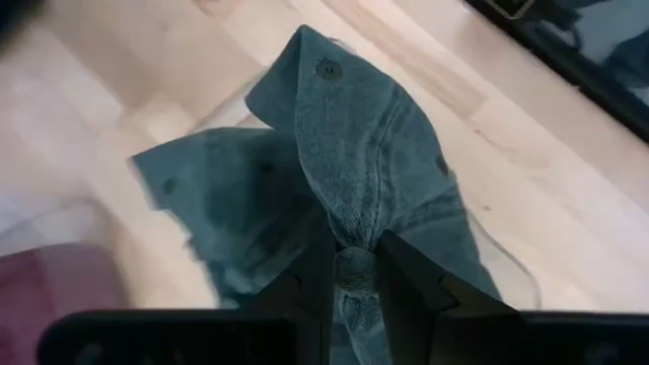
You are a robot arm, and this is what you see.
### Compute the depth of pixel (218, 311) in camera coordinates. (Unit: mm)
approx. 35 mm

### Pixel (598, 161) further away than pixel (311, 273)?
yes

### Let me know whether pixel (383, 15) is farther from the camera than 800 mm.
no

### Pixel (79, 81) and pixel (605, 83): which is further from the camera?
pixel (79, 81)

### How far off is pixel (547, 293) from whoever took this picture in mm?
approx. 303 mm

### Please compute the straight-line distance between pixel (218, 311) and pixel (598, 161). (Unit: mm)
approx. 384 mm

